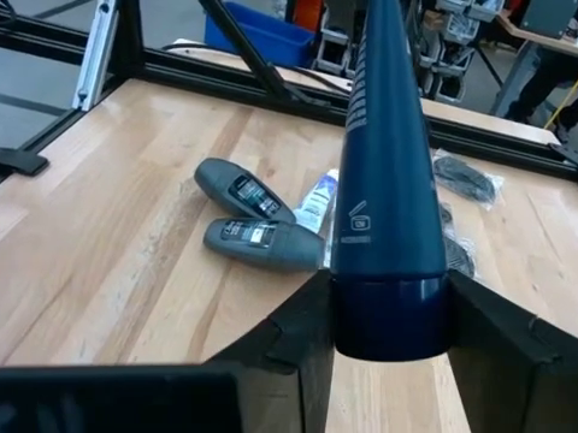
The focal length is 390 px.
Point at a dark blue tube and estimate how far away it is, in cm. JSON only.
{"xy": [389, 266], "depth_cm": 8.7}
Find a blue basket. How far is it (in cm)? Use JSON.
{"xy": [279, 40], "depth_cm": 205.2}
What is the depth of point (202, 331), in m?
0.304
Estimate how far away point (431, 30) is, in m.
2.054
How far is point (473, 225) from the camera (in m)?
0.490
